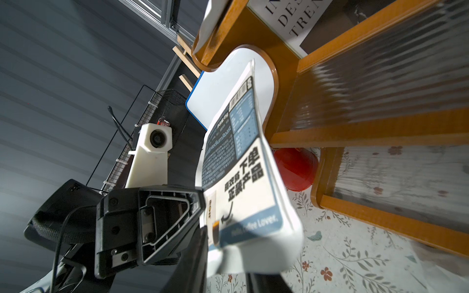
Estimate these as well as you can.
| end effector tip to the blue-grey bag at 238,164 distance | 4 cm. |
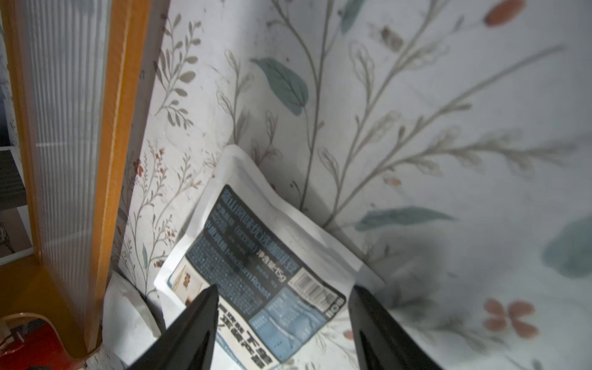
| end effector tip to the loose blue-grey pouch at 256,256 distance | 3 cm. |
